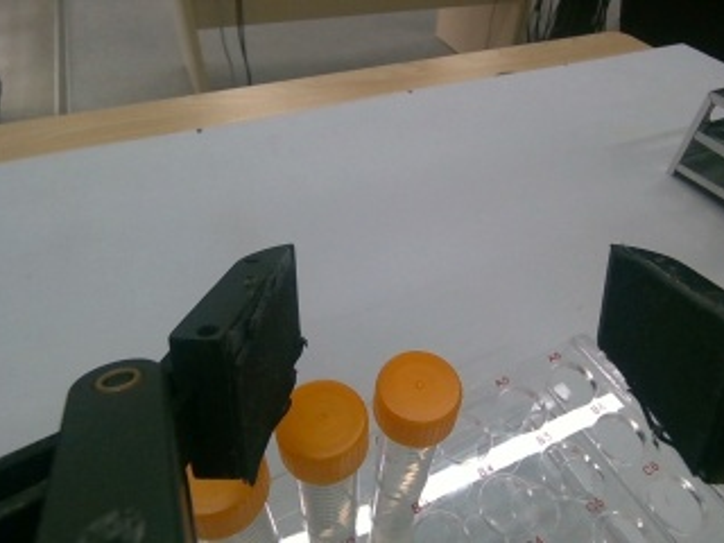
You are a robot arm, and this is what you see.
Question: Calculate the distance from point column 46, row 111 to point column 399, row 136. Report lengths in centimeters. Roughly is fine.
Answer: around 182 cm

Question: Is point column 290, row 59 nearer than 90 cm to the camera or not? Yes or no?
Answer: no

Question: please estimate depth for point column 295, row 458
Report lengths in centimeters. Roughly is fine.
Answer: around 11 cm

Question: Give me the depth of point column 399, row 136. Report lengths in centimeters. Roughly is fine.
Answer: around 42 cm

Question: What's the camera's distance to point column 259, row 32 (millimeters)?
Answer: around 2227 mm

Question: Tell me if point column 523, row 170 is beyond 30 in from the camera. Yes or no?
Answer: no

